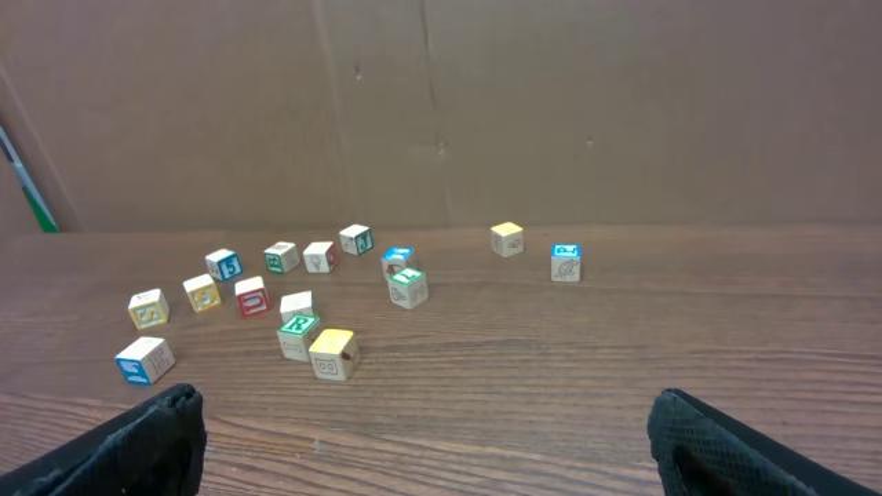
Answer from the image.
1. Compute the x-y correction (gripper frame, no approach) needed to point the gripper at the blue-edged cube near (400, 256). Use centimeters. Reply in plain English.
The alignment correction needed for the blue-edged cube near (400, 256) in the gripper's own frame is 4.5 cm to the left and 15.3 cm down.
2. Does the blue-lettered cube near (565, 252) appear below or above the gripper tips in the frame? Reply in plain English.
In the frame, the blue-lettered cube near (565, 252) is above the gripper tips.
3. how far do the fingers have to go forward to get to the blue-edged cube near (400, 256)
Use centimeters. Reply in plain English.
For the fingertips to be even with the blue-edged cube near (400, 256), the arm must advance 38.9 cm.
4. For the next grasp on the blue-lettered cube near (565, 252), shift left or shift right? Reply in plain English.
To line up with the blue-lettered cube near (565, 252), the gripper must shift right.
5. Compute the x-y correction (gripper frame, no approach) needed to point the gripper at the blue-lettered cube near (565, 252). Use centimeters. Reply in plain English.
To center the blue-lettered cube near (565, 252) on the tool axis, the gripper moves 13.4 cm to the right and 13.3 cm down.
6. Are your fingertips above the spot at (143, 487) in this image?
Yes.
